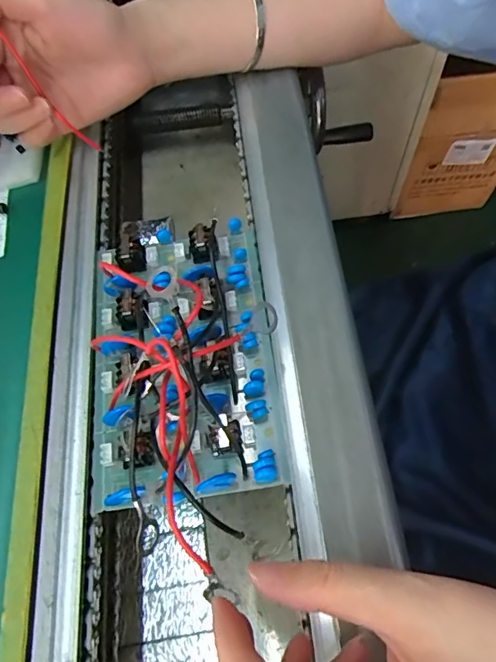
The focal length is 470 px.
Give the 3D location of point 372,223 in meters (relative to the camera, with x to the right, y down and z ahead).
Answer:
(0.308, -0.266, 1.159)

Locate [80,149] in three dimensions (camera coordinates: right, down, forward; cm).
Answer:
(-11.3, -12.3, 32.0)

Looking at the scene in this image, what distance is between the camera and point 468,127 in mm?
943

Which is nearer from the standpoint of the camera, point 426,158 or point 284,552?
point 284,552

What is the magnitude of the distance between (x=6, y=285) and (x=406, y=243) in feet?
3.517

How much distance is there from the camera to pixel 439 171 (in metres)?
1.053

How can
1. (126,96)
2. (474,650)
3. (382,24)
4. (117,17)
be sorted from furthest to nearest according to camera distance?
(382,24)
(126,96)
(117,17)
(474,650)

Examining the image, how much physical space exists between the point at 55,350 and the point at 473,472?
0.319 meters

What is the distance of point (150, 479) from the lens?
245 mm

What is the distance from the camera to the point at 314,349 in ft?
0.836

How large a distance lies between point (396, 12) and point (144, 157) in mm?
258

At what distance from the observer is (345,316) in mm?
263

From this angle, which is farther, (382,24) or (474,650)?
(382,24)

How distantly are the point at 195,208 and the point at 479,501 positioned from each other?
344 mm

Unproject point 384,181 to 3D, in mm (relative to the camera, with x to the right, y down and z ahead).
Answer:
(302, -330, 1033)

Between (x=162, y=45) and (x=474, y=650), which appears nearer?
(x=474, y=650)

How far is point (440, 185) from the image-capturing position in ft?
3.590

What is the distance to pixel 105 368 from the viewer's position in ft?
0.888

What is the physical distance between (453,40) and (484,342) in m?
0.213

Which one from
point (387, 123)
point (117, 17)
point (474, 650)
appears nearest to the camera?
point (474, 650)

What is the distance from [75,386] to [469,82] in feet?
2.959

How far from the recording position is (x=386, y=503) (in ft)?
0.733

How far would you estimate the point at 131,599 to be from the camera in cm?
30.7
